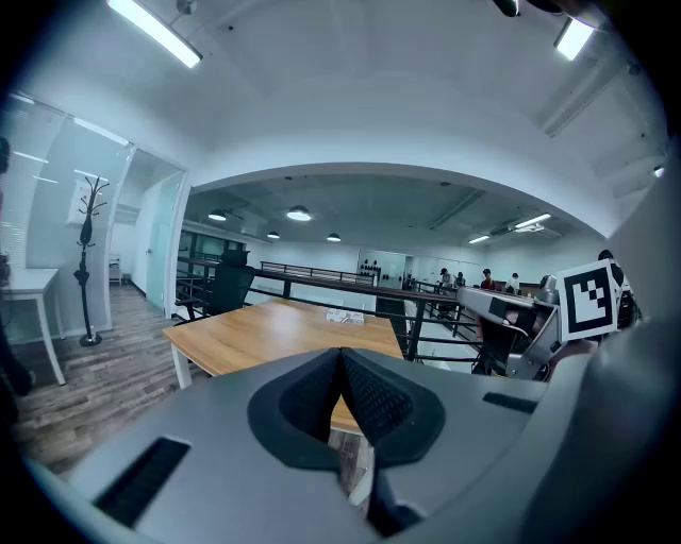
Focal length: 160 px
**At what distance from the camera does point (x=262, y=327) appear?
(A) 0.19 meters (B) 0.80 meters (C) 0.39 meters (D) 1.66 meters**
B

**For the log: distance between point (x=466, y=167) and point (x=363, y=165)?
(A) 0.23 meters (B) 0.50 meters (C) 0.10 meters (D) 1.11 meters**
D

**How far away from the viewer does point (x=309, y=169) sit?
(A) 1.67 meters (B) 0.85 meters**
A

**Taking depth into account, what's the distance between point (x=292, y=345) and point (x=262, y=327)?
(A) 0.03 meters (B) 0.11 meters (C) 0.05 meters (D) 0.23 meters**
D

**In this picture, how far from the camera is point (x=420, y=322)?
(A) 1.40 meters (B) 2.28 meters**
A

